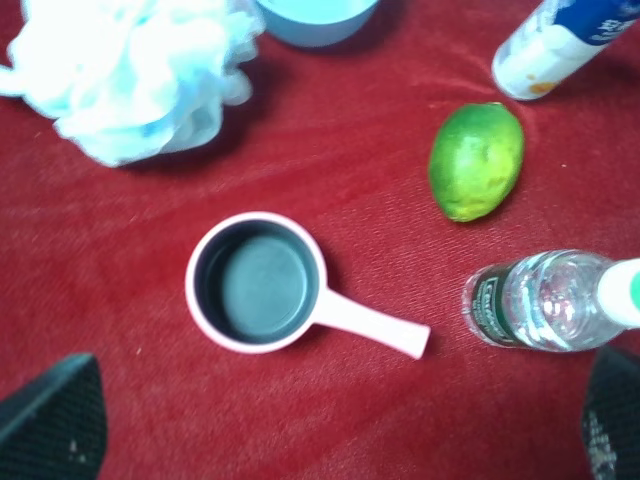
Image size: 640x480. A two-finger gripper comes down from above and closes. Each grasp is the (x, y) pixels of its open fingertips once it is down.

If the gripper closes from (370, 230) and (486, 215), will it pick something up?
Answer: No

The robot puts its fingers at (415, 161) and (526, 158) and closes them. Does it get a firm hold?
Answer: Yes

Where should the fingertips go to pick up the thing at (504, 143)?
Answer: [[444, 106], [499, 216]]

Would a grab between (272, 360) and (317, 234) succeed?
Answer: Yes

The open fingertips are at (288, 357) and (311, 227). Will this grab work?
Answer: Yes

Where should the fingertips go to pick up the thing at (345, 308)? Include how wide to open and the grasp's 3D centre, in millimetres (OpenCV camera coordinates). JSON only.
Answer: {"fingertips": [[300, 350], [305, 218]], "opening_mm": 90, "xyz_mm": [-16, 27, 414]}

